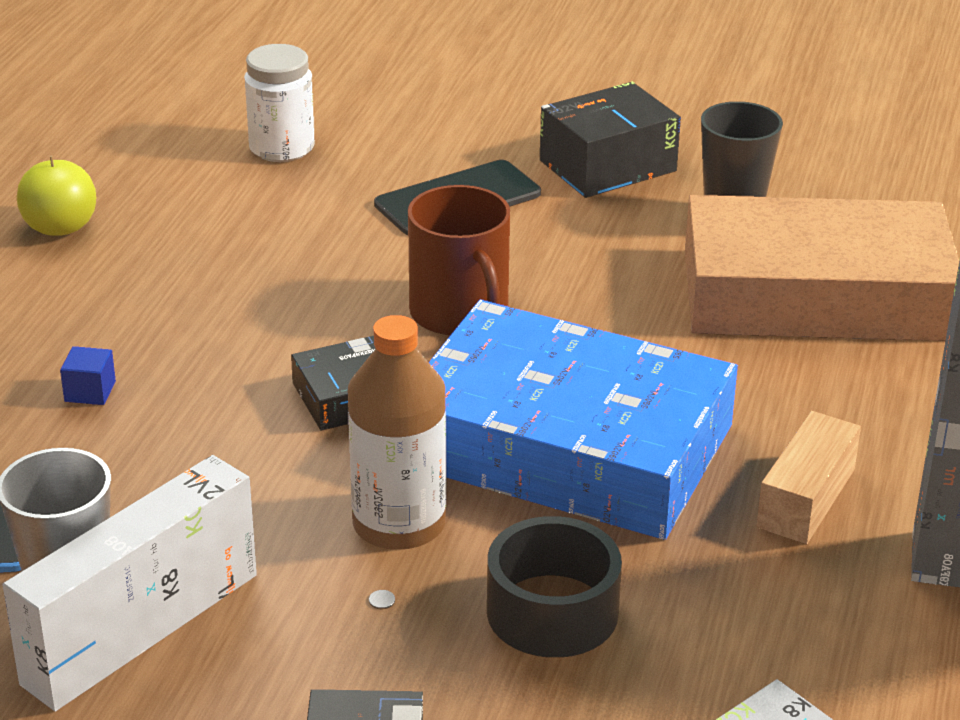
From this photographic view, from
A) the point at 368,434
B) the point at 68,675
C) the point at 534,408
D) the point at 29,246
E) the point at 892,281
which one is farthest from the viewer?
the point at 29,246

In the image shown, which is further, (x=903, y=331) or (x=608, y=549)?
(x=903, y=331)

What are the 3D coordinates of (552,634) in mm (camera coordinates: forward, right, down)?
(1349, 48, 184)

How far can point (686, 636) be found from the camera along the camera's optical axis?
1380 millimetres

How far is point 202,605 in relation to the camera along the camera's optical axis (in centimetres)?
139.1

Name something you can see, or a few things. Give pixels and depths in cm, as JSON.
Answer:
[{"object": "cup", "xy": [739, 148], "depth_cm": 174.6}, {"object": "box", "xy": [130, 581], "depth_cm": 132.1}]

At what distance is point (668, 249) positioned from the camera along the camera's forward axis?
1.788 m

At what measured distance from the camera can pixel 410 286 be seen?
5.520 ft

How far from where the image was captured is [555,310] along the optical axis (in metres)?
1.707

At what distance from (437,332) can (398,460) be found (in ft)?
0.947

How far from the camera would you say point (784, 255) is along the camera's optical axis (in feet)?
5.487

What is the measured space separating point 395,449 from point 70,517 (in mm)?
228

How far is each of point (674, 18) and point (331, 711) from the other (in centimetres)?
115.5

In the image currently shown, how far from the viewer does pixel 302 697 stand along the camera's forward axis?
1328 mm

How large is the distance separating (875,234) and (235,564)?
2.086 feet

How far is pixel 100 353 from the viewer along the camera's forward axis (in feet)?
5.223

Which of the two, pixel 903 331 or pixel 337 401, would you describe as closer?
pixel 337 401

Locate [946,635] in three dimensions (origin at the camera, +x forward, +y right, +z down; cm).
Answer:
(138.3, 32.0, 18.9)
